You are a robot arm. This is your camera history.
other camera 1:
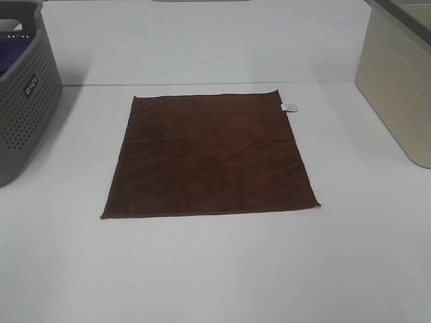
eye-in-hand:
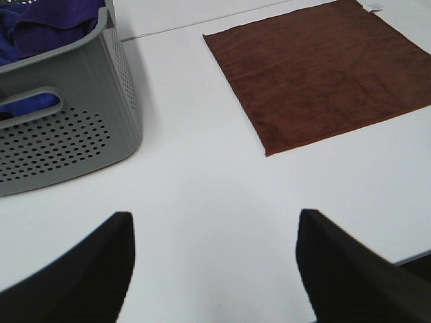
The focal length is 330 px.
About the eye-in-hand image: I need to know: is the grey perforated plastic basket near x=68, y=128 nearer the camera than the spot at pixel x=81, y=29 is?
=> yep
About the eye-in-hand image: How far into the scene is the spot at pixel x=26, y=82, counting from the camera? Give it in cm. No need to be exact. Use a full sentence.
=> The z-distance from the camera to the spot at pixel x=26, y=82 is 33 cm.
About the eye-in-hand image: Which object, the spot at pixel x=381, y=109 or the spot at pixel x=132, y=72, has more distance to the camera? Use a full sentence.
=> For the spot at pixel x=381, y=109 versus the spot at pixel x=132, y=72, the deeper object is the spot at pixel x=132, y=72.
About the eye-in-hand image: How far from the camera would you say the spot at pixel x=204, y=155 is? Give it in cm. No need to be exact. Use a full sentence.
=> The camera's distance to the spot at pixel x=204, y=155 comes out to 47 cm.
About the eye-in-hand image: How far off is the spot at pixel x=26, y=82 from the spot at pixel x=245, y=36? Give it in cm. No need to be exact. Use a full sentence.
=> The segment joining the spot at pixel x=245, y=36 and the spot at pixel x=26, y=82 has a length of 43 cm.
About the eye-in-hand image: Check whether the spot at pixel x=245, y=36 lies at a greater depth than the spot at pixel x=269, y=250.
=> yep
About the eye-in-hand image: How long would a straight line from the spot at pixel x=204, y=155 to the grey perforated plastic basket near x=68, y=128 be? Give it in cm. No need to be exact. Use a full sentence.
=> Going straight from the spot at pixel x=204, y=155 to the grey perforated plastic basket near x=68, y=128 covers 18 cm.
